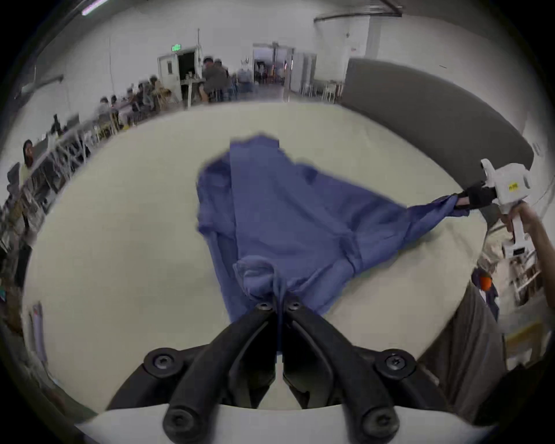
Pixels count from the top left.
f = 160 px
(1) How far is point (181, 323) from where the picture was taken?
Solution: 15.0cm
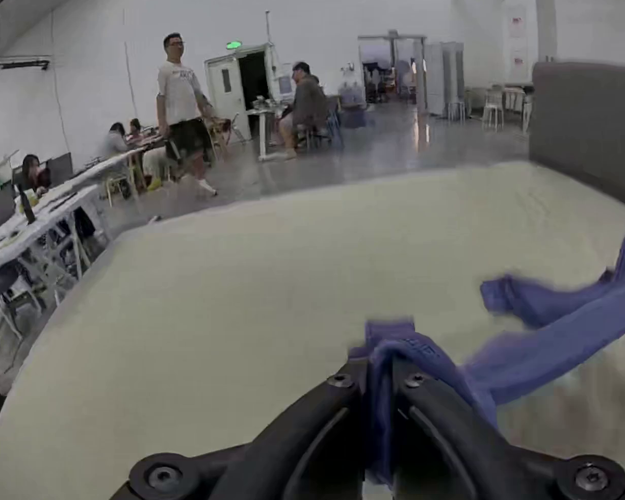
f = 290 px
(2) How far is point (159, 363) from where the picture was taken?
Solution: 51.0cm
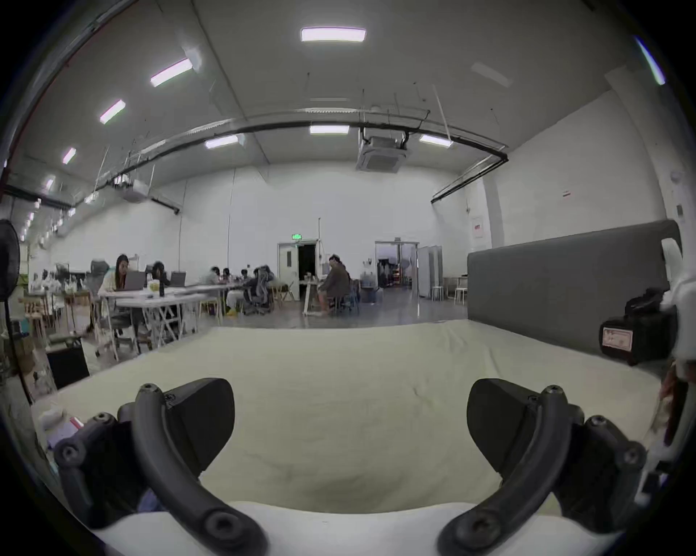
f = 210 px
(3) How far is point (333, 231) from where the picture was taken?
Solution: 727.7cm
